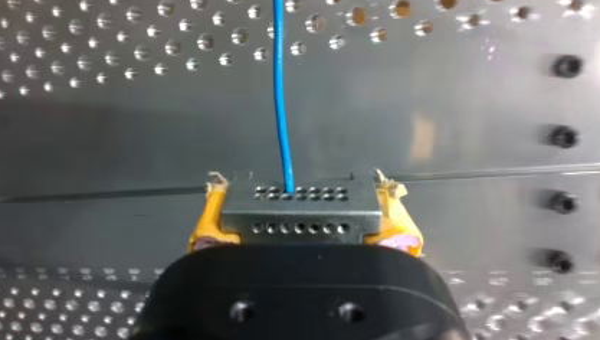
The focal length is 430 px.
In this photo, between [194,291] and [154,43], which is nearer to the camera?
[194,291]

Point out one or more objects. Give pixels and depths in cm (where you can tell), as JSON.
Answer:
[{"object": "worktop", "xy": [104, 131], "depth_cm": 28.9}, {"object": "blue cable", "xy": [281, 88]}, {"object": "connector", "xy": [298, 202], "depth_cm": 11.6}]

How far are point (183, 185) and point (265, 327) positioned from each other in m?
0.224

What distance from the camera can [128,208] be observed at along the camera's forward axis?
29.8 centimetres

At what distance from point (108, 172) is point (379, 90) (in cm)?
18.9

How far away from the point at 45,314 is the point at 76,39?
219 millimetres

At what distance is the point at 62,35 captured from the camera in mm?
279

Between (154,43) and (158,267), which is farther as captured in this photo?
(158,267)

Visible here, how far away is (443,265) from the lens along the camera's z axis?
24.4 centimetres

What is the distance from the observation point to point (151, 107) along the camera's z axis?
0.275 metres

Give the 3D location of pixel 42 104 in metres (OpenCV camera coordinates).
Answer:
(-0.175, -0.045, 0.299)

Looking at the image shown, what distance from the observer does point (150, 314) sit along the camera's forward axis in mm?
75

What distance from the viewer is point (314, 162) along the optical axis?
0.829ft

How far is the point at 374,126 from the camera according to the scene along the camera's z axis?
0.778 feet

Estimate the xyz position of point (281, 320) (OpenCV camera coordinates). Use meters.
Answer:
(-0.003, 0.025, 0.070)

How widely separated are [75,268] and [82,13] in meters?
0.182

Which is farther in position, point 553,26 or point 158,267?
point 158,267

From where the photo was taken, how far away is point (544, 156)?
216 millimetres
